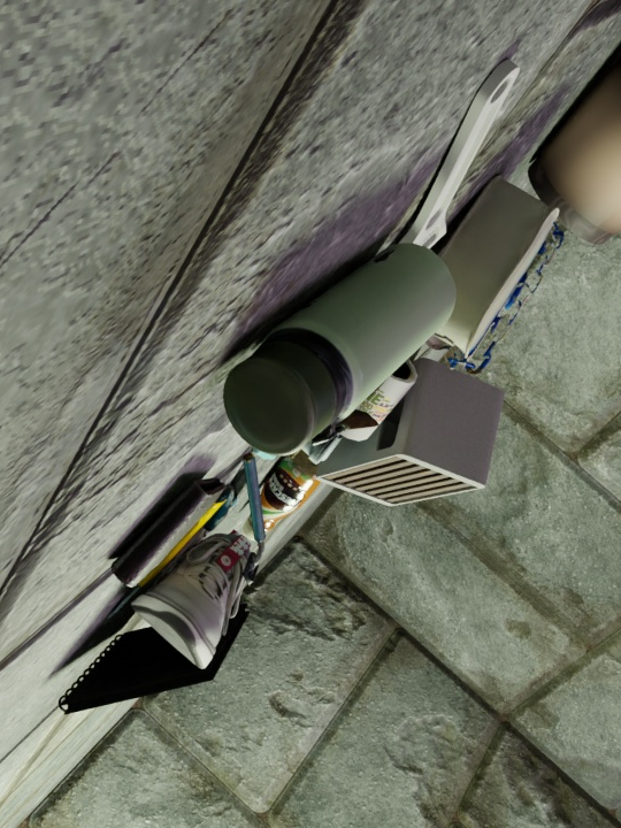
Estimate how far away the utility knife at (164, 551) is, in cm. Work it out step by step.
Edge pixels: (231, 494), (116, 610)
Actual size parallel to the image plane ≈ 16.1 cm
Size in the image = sqrt((231 - 116)^2 + (610 - 494)^2) = 163 px
Focal length ≈ 1060 px
Distance = focal length * actual size / size in the image = 1060 * 16.1 / 163 = 104.7 cm
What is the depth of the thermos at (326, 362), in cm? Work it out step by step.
Edge pixels: (234, 430), (449, 268)
Actual size parallel to the image plane ≈ 18.6 cm
Size in the image = sqrt((449 - 234)^2 + (430 - 268)^2) = 269 px
Distance = focal length * actual size / size in the image = 1060 * 18.6 / 269 = 73.3 cm
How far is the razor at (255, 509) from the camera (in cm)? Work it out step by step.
Edge pixels: (249, 453), (255, 575)
Actual size parallel to the image plane ≈ 12.4 cm
Size in the image = sqrt((255 - 249)^2 + (575 - 453)^2) = 122 px
Distance = focal length * actual size / size in the image = 1060 * 12.4 / 122 = 107.7 cm
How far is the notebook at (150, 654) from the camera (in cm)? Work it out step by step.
Edge pixels: (59, 707), (247, 605)
Actual size parallel to the image plane ≈ 23.8 cm
Size in the image = sqrt((247 - 59)^2 + (707 - 605)^2) = 214 px
Distance = focal length * actual size / size in the image = 1060 * 23.8 / 214 = 117.9 cm
